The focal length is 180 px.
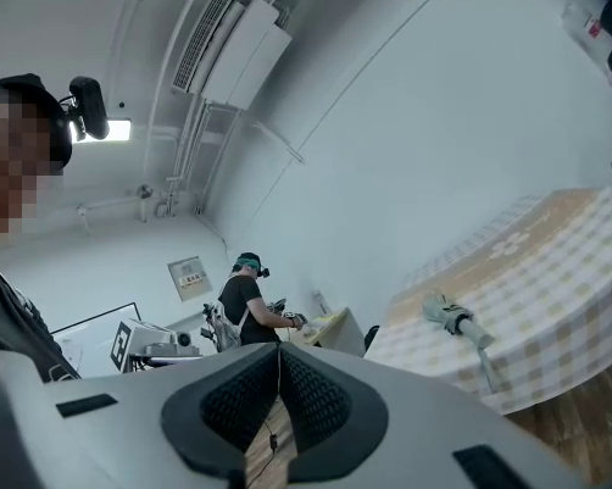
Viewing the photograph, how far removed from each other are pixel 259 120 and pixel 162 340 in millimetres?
2256

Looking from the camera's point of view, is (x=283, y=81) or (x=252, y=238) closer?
(x=283, y=81)

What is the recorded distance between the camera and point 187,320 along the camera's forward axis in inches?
72.51

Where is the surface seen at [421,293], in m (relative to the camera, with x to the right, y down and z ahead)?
(0.549, 0.222, 0.803)

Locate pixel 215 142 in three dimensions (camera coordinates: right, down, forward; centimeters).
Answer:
(-116.4, -138.6, 209.7)

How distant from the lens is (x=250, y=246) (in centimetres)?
235.4

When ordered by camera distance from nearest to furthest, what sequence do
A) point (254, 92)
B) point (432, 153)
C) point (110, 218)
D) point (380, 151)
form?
point (432, 153) < point (380, 151) < point (254, 92) < point (110, 218)

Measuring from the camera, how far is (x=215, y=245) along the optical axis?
265.7 centimetres

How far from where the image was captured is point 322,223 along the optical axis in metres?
1.681

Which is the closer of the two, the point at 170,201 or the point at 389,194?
the point at 389,194

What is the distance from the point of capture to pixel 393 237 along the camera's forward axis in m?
1.357

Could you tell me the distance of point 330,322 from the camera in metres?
1.465

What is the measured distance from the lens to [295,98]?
1.514 metres

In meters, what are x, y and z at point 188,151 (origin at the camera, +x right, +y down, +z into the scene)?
(-1.375, -1.144, 1.820)

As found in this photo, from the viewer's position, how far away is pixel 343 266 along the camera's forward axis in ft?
5.416

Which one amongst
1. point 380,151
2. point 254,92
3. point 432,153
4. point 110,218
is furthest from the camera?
point 110,218

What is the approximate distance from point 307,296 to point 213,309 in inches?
43.21

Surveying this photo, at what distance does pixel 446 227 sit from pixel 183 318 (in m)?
2.710

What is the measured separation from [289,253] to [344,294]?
28.28 inches

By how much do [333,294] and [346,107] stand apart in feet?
5.404

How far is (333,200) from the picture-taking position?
5.175 ft

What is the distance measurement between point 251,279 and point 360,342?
1.236 meters

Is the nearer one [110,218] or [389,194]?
[389,194]
